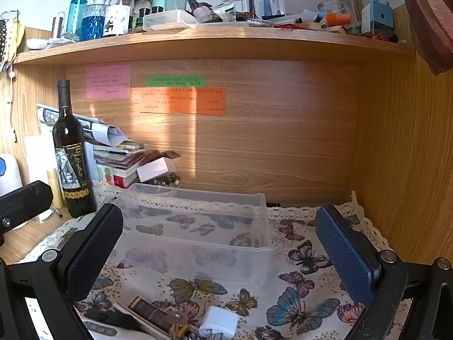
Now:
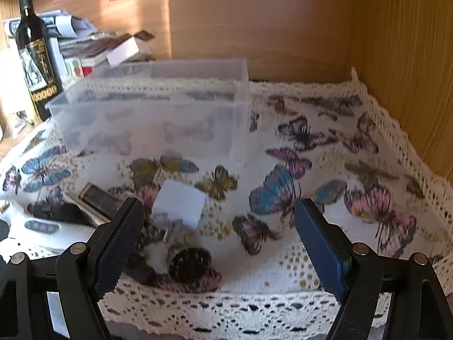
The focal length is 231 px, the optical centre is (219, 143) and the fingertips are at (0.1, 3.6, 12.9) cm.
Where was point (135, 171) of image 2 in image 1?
[175, 290]
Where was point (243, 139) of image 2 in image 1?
[262, 270]
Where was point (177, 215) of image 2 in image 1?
[220, 330]
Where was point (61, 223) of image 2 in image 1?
[118, 328]
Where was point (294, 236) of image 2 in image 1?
out of view
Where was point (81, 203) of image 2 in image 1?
[133, 313]
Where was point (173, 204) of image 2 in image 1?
[217, 323]
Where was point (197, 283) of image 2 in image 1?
out of view
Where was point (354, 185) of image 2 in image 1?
[345, 301]
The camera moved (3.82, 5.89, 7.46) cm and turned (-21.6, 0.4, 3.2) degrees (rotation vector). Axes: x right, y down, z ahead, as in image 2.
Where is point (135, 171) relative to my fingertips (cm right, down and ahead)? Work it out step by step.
Same point in image 1: (175, 290)
Lens distortion: significant, but it mostly cancels in the depth
Corrected for the turn = (175, 290) rotated by (21.6, -0.4, -3.2) degrees = (185, 189)
Shift in x = 185 - 135 = 50 px
Pixels from centre = 185 - 219 = -34 px
Depth = (focal length * move right - pixels from centre * move ahead) / shift = (231 * 3.82 - (-34) * 7.46) / 50 = (882.42 - (-253.64)) / 50 = 1136.06 / 50 = 22.7 cm
Right of the camera: about -8.7 cm
Down from the camera: about 2.9 cm
Offset = (right, down, depth) - fingertips = (-8.7, 2.9, 22.7) - (0.1, 3.6, 12.9) = (-8.8, -0.7, 9.8) cm
Between the fingers? no
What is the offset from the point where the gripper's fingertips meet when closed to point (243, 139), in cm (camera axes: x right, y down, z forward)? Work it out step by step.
Same point in image 1: (262, 270)
Lens distortion: too large to triangulate
Depth: about 23.5 cm
Right of the camera = (x - centre x) * depth / focal length = (243 - 219) * 23.5 / 231 = 2.4 cm
Down from the camera = (y - centre y) * depth / focal length = (139 - 143) * 23.5 / 231 = -0.4 cm
Offset = (right, down, depth) - fingertips = (2.4, -0.4, 23.5) - (0.1, 3.6, 12.9) = (2.3, -4.0, 10.6) cm
Between the fingers? no
